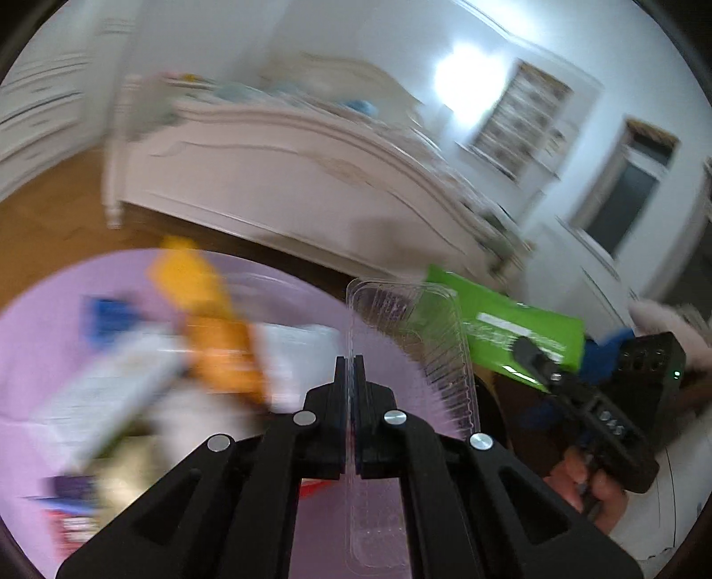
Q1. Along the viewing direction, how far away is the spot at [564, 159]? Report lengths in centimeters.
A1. Around 181.1 centimetres

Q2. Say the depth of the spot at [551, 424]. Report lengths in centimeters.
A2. Around 84.6 centimetres

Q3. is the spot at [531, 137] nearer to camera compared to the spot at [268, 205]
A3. No

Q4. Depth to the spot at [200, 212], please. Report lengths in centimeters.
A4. Around 95.8 centimetres

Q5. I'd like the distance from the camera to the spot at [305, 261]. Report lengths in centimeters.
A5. Around 136.8 centimetres

